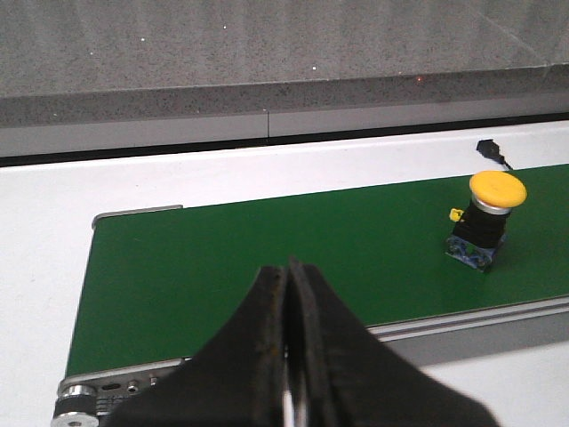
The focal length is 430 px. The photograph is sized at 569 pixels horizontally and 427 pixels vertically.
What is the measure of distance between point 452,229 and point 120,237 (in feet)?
0.955

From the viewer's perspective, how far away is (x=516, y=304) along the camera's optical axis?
1.077 feet

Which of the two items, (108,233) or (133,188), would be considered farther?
(133,188)

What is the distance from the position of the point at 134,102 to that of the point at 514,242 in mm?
435

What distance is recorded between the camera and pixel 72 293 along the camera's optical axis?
0.414 m

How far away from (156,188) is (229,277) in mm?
229

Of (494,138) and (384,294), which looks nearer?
(384,294)

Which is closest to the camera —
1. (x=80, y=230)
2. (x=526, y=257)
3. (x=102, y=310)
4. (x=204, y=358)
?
(x=204, y=358)

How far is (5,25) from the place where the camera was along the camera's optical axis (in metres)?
0.607

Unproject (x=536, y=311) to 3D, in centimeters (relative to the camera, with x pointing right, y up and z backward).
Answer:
(19.1, -9.0, -33.4)

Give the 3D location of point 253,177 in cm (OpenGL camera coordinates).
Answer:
(-4.0, 2.1, -55.0)

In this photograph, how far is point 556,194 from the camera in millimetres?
420

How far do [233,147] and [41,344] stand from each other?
32.6 cm

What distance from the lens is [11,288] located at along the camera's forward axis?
0.416m

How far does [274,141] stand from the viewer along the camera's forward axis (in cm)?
60.5

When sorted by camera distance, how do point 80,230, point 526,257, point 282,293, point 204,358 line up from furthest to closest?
point 80,230 > point 526,257 > point 282,293 > point 204,358

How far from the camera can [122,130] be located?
1.832 ft

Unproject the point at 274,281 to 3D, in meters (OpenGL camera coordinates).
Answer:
(-0.003, -0.022, -0.107)

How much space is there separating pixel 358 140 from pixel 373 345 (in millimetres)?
551

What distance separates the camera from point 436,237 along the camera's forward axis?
0.379 metres

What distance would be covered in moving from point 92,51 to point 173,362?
47.0cm

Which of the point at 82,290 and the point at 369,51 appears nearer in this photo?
the point at 82,290

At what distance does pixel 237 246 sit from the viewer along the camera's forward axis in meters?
0.371
